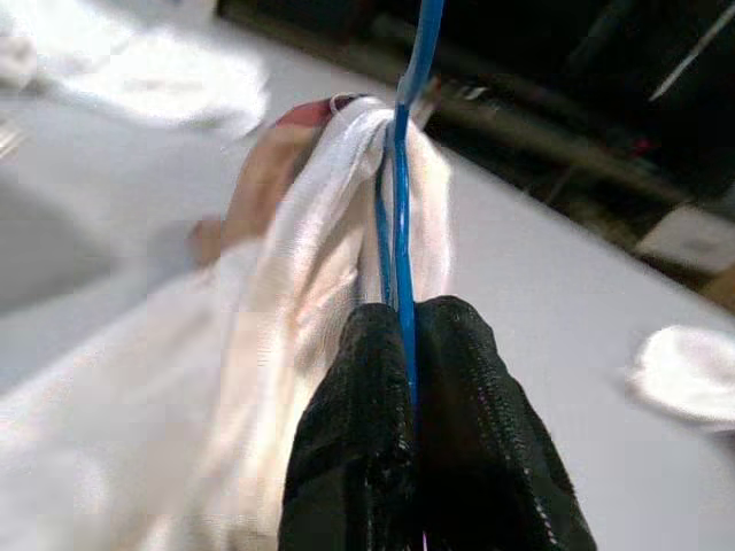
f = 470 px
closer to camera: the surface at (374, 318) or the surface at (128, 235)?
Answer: surface at (374, 318)
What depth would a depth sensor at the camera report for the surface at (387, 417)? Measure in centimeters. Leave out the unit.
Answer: 6.0
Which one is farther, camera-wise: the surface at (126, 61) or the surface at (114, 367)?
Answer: surface at (126, 61)
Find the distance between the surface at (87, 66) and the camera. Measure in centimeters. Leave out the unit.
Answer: 34.3
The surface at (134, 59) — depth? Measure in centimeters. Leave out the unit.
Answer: 37.6
